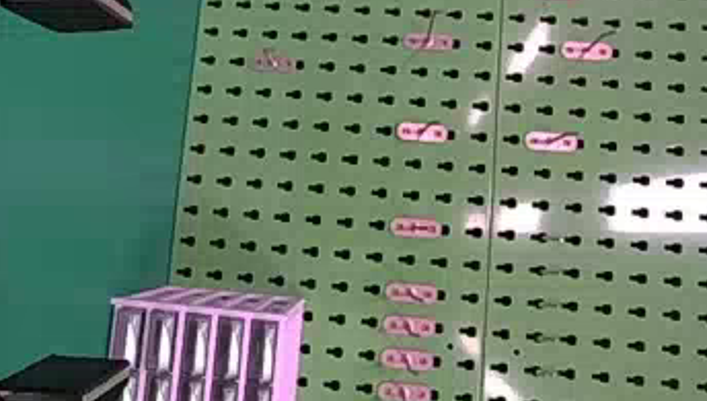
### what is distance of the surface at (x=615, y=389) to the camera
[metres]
About 0.669 m.

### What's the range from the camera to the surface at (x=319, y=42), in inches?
Around 28.5 in.

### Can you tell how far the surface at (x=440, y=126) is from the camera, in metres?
The depth is 0.700 m.

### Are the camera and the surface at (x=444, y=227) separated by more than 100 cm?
no

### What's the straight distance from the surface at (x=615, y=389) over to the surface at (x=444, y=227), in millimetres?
About 345 mm, straight-line.

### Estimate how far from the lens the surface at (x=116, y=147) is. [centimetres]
53.5 cm from the camera.

